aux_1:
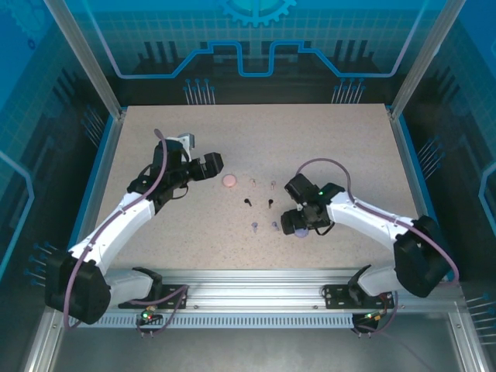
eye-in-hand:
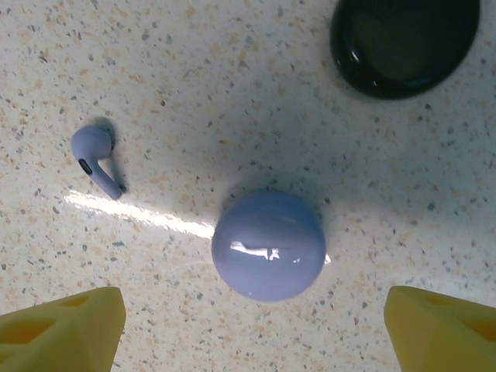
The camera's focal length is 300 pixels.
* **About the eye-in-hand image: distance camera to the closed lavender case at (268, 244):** 12.6 cm.
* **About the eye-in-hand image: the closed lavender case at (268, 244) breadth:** 4.8 cm.
